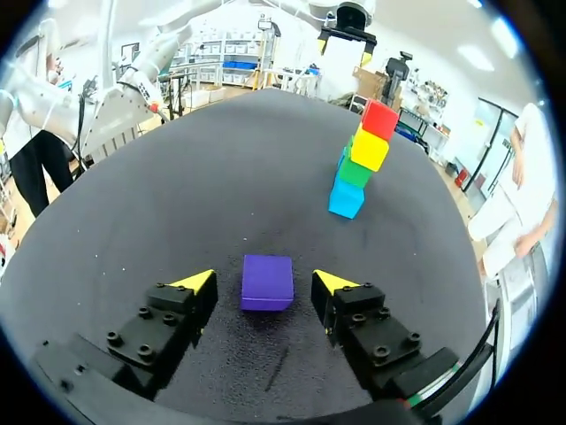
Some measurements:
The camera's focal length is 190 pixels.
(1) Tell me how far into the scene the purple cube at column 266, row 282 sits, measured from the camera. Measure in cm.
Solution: Around 10 centimeters.
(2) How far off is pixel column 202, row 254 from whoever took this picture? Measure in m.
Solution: Close to 0.14 meters.
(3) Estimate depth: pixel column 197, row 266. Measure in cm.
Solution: I'd say 13 centimeters.
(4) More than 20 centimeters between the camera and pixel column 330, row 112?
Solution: Yes
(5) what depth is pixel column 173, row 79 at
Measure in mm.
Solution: 996 millimeters, roughly.
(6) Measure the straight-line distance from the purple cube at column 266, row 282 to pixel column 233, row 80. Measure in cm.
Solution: Somewhere around 528 centimeters.
